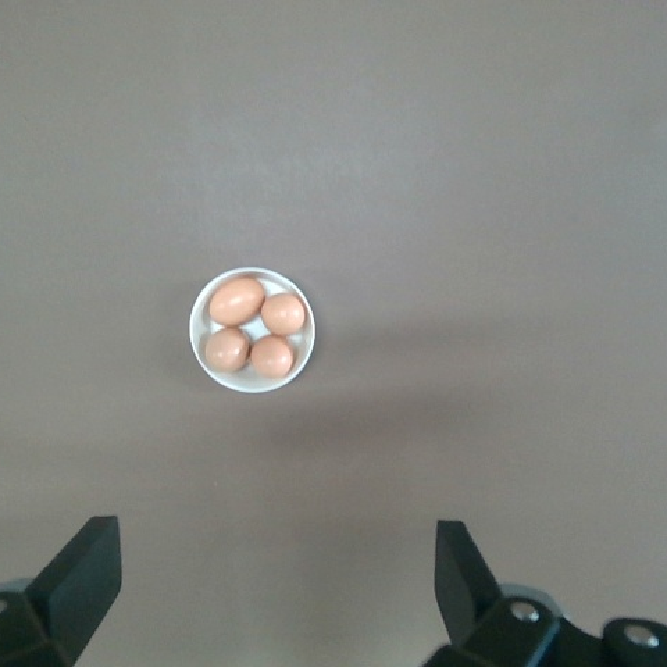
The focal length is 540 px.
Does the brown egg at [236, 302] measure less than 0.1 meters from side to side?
Yep

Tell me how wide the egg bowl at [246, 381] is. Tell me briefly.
The egg bowl at [246, 381]: about 0.121 meters.

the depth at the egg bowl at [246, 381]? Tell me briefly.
Approximately 0.527 meters.

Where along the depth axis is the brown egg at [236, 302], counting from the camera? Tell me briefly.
Approximately 0.515 meters.

